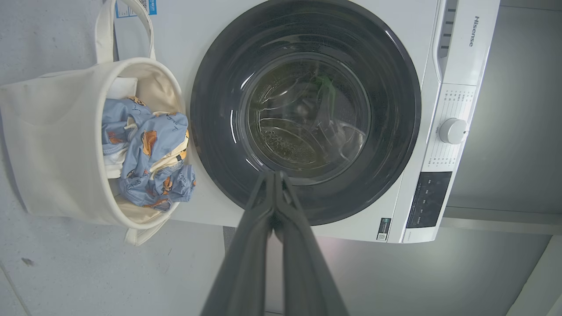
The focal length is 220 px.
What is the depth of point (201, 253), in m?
1.18
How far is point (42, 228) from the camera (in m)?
0.41
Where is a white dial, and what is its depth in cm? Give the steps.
Position in the image: (453, 130)
Edge pixels: (448, 143), (455, 117)
Size in pixels = √((455 − 448)² + (143 − 117)²) = 27 px
Physical size ≈ 5.8 cm
Depth = focal length × physical size ÷ size in pixels = 220 × 5.8 ÷ 27 = 47.3 cm
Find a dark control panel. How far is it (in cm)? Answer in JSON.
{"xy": [428, 199], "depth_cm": 54.4}
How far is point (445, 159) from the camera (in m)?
0.51
